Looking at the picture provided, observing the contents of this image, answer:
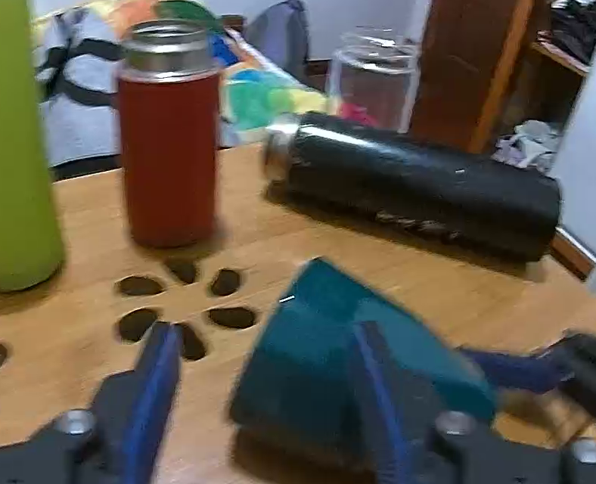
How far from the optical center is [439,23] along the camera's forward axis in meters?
2.282

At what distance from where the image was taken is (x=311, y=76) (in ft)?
7.431

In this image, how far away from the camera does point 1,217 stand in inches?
7.89

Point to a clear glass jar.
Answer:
(374, 76)

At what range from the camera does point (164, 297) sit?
24.6 centimetres

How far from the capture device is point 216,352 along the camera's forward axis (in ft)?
0.726

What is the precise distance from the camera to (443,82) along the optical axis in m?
2.395

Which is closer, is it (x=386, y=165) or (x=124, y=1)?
(x=386, y=165)

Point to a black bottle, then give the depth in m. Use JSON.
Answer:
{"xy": [419, 190], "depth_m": 0.294}

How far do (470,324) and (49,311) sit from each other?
0.238 m

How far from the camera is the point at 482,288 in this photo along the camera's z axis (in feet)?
0.946

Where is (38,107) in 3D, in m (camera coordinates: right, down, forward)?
(-0.127, -0.065, 0.196)

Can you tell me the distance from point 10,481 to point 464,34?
2.558 metres

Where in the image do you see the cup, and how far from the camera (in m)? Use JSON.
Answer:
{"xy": [313, 371], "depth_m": 0.143}

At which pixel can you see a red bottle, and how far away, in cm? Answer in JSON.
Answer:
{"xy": [167, 137], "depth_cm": 23.1}

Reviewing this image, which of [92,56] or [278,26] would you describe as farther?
[278,26]

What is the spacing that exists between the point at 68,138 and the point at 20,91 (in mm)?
274

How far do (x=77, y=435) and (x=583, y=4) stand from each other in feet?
5.717

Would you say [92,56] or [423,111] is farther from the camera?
[423,111]

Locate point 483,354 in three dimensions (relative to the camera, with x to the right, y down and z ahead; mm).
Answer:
(88, 54, 204)

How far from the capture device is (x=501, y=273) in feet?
0.998
